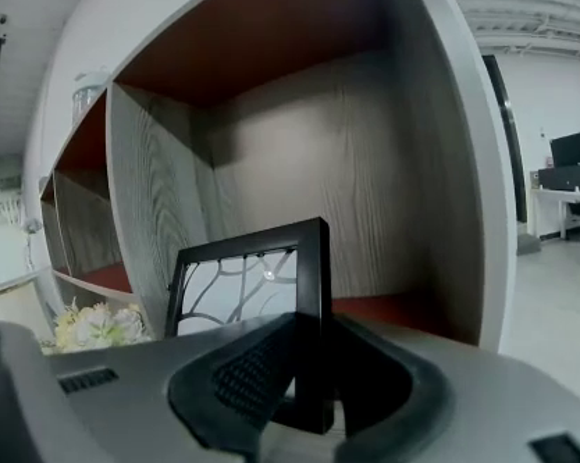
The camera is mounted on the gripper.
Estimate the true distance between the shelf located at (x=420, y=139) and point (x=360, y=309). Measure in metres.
0.165 metres

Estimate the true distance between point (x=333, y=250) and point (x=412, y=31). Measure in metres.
0.201 metres

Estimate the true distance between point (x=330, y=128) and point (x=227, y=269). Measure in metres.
0.168 metres

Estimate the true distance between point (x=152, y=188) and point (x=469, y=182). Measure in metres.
0.248 metres

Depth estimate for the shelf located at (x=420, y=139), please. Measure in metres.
0.138 metres

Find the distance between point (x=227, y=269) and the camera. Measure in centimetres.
14.3 centimetres

